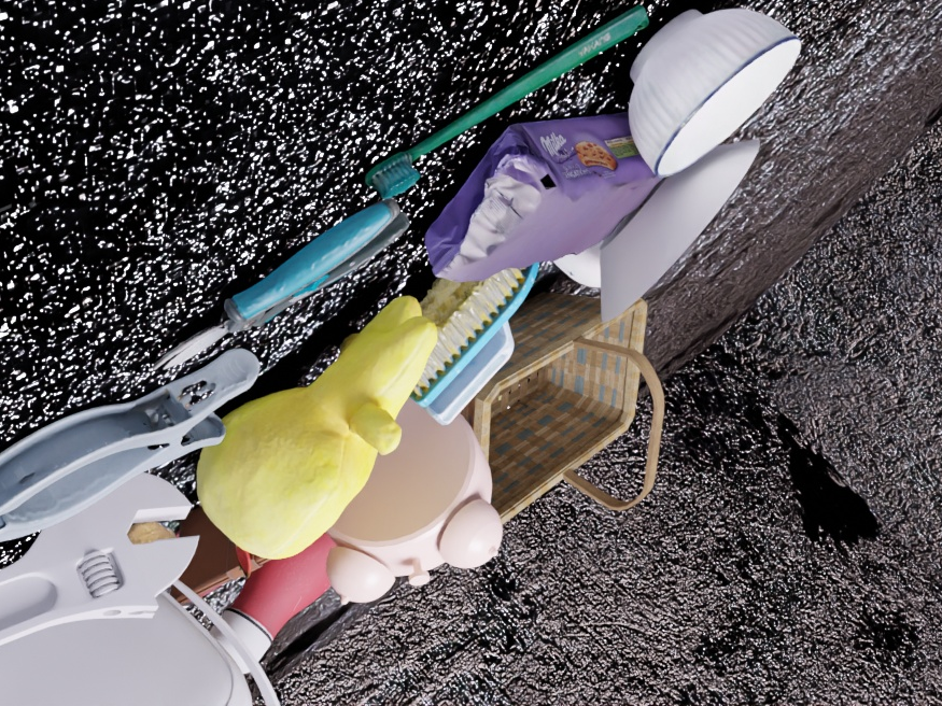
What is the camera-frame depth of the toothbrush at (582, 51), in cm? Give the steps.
Edge pixels: (374, 188), (649, 18)
Actual span across the line of sight ~ 17.1 cm
Span in the image = sqrt((649 - 374)**2 + (188 - 18)**2) = 323 px
Focal length ~ 990 px
Distance = focal length * actual span / span in the image = 990 * 17.1 / 323 = 52.4 cm
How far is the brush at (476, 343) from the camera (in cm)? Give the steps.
Edge pixels: (492, 275), (444, 424)
Actual span across the line of sight ~ 11.1 cm
Span in the image = sqrt((492 - 444)**2 + (424 - 275)**2) = 157 px
Distance = focal length * actual span / span in the image = 990 * 11.1 / 157 = 70.0 cm
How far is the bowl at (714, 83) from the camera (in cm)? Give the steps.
Edge pixels: (643, 160), (781, 23)
Actual span across the line of sight ~ 12.3 cm
Span in the image = sqrt((781 - 643)**2 + (160 - 23)**2) = 194 px
Distance = focal length * actual span / span in the image = 990 * 12.3 / 194 = 62.8 cm
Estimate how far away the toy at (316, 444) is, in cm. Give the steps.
Edge pixels: (201, 506), (437, 328)
Actual span across the line of sight ~ 18.9 cm
Span in the image = sqrt((437 - 201)**2 + (506 - 328)**2) = 296 px
Distance = focal length * actual span / span in the image = 990 * 18.9 / 296 = 63.2 cm
